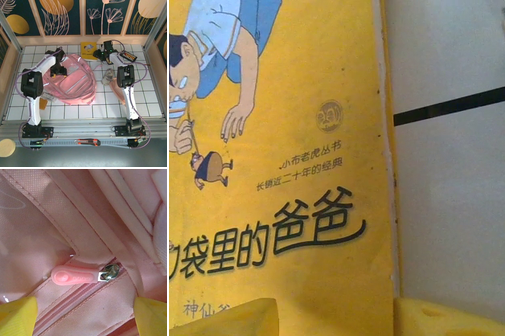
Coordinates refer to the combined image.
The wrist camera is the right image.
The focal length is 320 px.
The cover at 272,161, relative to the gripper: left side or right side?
Left.
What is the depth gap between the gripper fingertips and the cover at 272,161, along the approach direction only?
Roughly 0.035 m.
